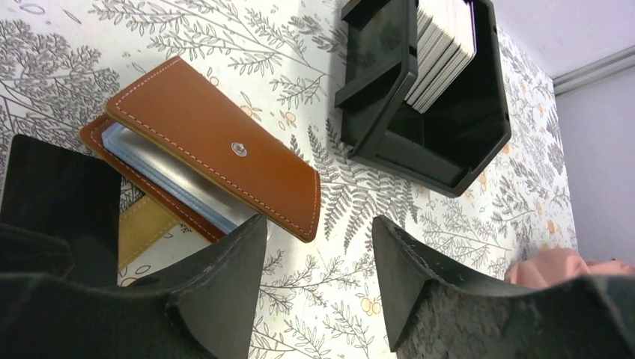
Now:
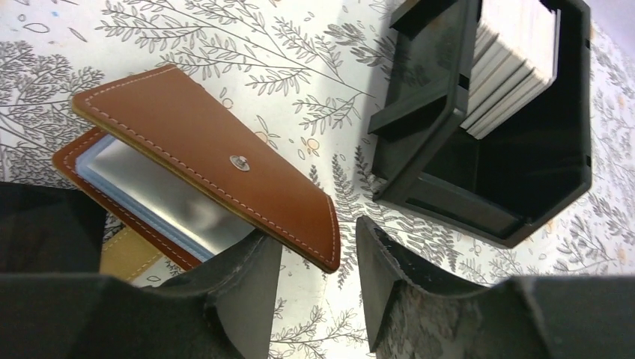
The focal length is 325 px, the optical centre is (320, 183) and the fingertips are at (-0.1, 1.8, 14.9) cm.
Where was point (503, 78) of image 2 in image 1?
[439, 54]
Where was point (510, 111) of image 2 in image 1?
[445, 84]
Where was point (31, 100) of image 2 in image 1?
[35, 75]
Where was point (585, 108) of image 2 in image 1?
[499, 79]
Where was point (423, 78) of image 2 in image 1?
[373, 62]
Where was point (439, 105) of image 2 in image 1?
[393, 74]
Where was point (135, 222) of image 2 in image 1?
[156, 191]
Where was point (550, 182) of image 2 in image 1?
[481, 137]
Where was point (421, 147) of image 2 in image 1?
[382, 110]
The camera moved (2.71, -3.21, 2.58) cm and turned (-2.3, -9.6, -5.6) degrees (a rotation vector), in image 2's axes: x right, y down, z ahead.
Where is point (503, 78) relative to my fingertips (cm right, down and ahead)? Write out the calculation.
Match in image 1: (439, 54)
Lens distortion: small
Without the rotation = (439, 54) rotated by (2.3, 9.6, 5.6) degrees = (523, 43)
Disparity in y = 43 - 78 = -35 px
Pixels from centre = 43 - 183 = -140 px
Depth = (focal length × move down - pixels from centre × move ahead) / disparity = (325 × (-3.21) - (-140) × 2.58) / (-35) = (-1043.25 - (-361.2)) / (-35) = -682.05 / (-35) = 19.5 cm
Right of the camera = (x - centre x) × depth / focal length = (503 - 320) × 19.5 / 325 = 11.0 cm
Down from the camera = (y - centre y) × depth / focal length = (78 - 183) × 19.5 / 325 = -6.3 cm
Offset = (right, down, depth) - fingertips = (11.0, -6.3, 19.5) - (-0.1, 1.8, 14.9) = (11.1, -8.1, 4.6) cm
If I closed now, would that point be between the fingertips? no
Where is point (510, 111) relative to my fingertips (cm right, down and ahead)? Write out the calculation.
Match in image 1: (445, 84)
Lens distortion: small
Without the rotation = (445, 84) rotated by (2.3, 9.6, 5.6) degrees = (526, 77)
Disparity in y = 77 - 111 = -34 px
Pixels from centre = 77 - 183 = -106 px
Depth = (focal length × move down - pixels from centre × move ahead) / disparity = (325 × (-3.21) - (-106) × 2.58) / (-34) = (-1043.25 - (-273.48)) / (-34) = -769.77 / (-34) = 22.6 cm
Right of the camera = (x - centre x) × depth / focal length = (510 - 320) × 22.6 / 325 = 13.2 cm
Down from the camera = (y - centre y) × depth / focal length = (111 - 183) × 22.6 / 325 = -5.0 cm
Offset = (right, down, depth) - fingertips = (13.2, -5.0, 22.6) - (-0.1, 1.8, 14.9) = (13.3, -6.8, 7.7) cm
If I closed now, would that point be between the fingertips? no
